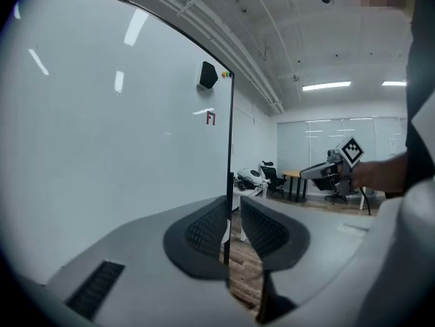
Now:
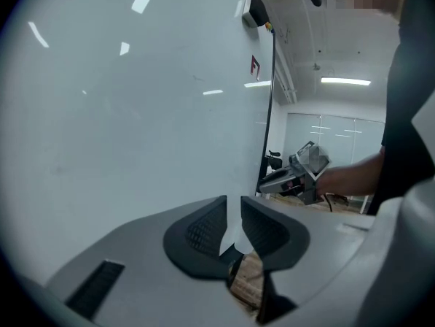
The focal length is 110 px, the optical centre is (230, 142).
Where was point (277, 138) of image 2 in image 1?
[270, 147]
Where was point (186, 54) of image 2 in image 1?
[164, 134]
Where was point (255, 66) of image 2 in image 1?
[210, 117]
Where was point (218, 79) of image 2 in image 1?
[183, 139]
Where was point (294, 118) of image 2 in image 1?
[283, 127]
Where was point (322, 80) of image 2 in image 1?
[303, 89]
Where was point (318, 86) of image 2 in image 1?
[301, 94]
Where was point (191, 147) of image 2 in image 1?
[173, 173]
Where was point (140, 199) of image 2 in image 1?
[153, 195]
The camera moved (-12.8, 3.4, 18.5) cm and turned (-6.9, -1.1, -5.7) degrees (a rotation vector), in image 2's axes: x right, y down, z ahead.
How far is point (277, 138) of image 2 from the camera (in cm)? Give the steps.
Match in image 1: (270, 147)
Lens distortion: small
Without the rotation = (270, 147) rotated by (6.9, 1.1, 5.7) degrees = (272, 138)
Disparity in x = 272 - 277 = -5 px, too small to triangulate
Depth ~ 346.9 cm
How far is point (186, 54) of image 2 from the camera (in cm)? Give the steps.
Match in image 1: (164, 134)
Lens distortion: too large to triangulate
Depth ~ 11.4 cm
